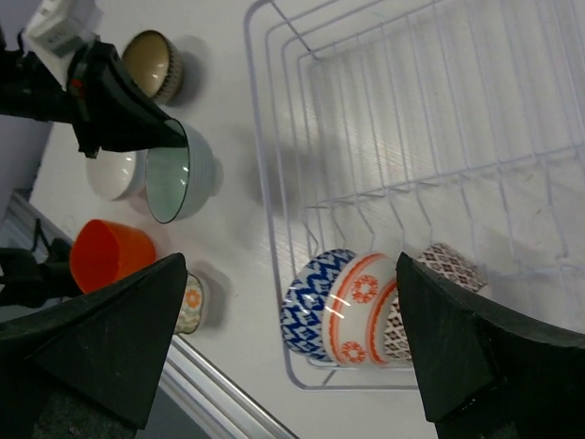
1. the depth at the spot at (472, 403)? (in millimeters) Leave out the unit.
82
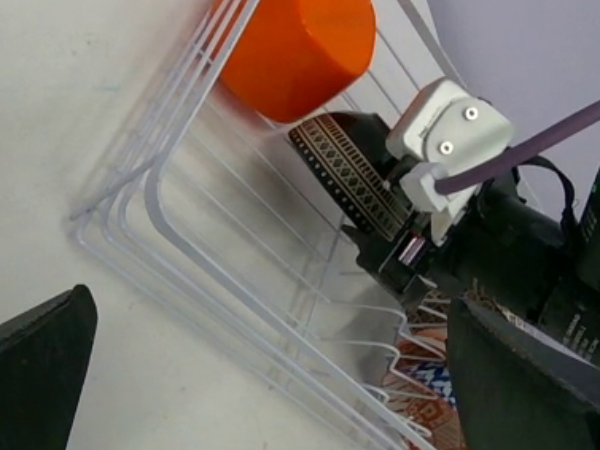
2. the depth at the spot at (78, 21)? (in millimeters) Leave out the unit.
392
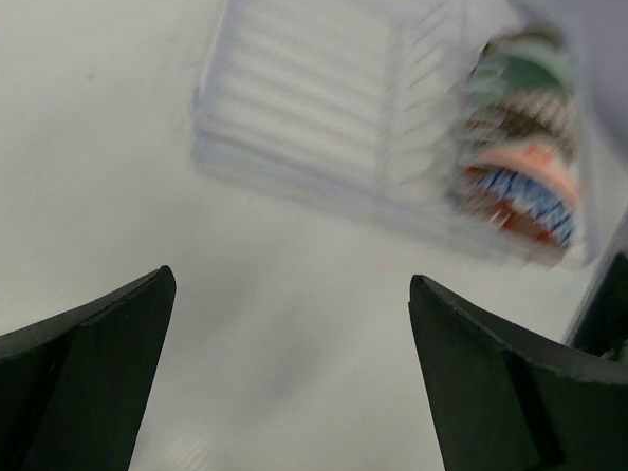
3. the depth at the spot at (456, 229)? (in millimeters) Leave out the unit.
489
